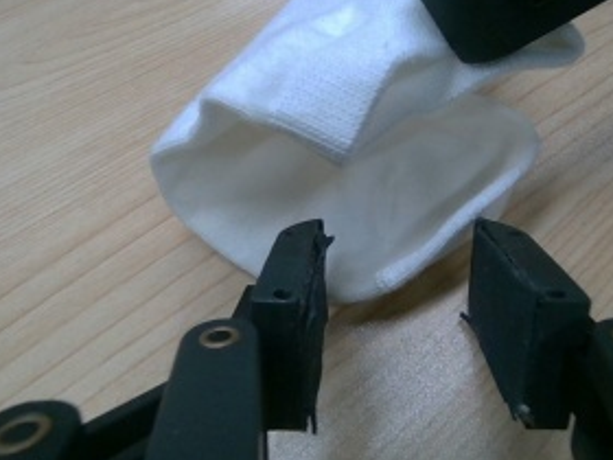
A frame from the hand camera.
Give me the depth of the surface at column 478, row 38. [millimetres] 83 mm
Which one is closer up, the surface at column 228, row 351 or the surface at column 184, row 145? The surface at column 228, row 351
What's the depth of the surface at column 331, row 198 in this frame, in millimetres? 117 mm
Quick sanity check: the surface at column 491, row 3 more than 40 mm out from the camera? (Y/N) Y
Q: distance between the surface at column 491, row 3 and the surface at column 478, row 38, in millimetres? 6 mm
Which has more distance from the camera: the surface at column 47, row 117 or the surface at column 506, row 415? The surface at column 47, row 117
